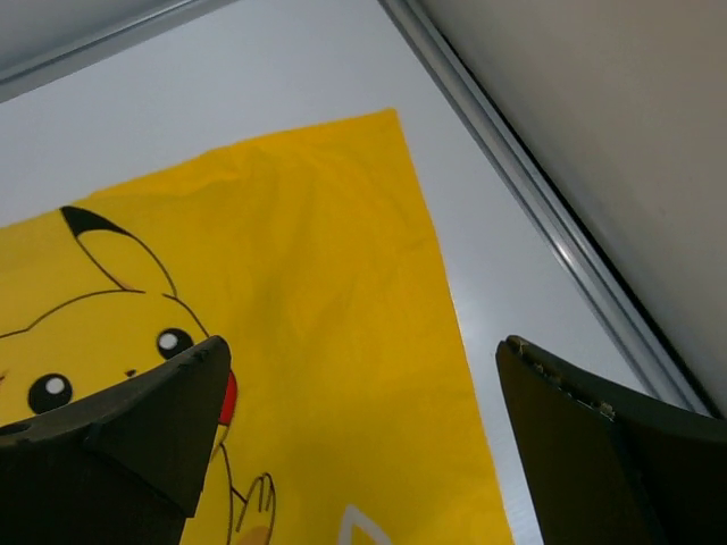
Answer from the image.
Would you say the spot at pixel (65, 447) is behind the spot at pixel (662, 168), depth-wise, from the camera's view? no
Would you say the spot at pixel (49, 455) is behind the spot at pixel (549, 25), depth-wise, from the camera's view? no
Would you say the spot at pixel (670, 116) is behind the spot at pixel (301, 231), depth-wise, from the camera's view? no
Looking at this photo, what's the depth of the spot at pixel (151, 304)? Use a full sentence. The range from the camera to the spot at pixel (151, 304) is 15.7 in.
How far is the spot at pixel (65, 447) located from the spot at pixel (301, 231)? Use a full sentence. The distance from the spot at pixel (65, 447) to the spot at pixel (301, 231) is 13.9 in.
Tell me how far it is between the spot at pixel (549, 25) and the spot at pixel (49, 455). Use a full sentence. The segment joining the spot at pixel (549, 25) and the spot at pixel (49, 455) has a length of 17.8 in.
